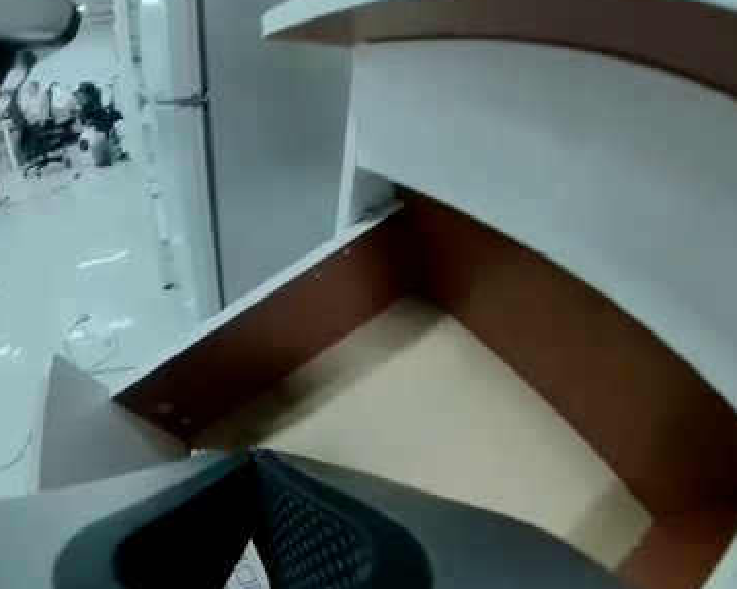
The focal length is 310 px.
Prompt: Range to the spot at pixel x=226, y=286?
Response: 641 mm

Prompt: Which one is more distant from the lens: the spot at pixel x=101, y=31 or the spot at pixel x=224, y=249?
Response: The spot at pixel x=101, y=31

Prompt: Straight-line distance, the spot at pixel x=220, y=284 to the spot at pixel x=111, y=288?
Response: 844 mm

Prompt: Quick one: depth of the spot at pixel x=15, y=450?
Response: 410 mm

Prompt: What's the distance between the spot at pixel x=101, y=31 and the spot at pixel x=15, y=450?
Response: 5410 mm

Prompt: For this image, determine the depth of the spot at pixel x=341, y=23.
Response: 122 mm

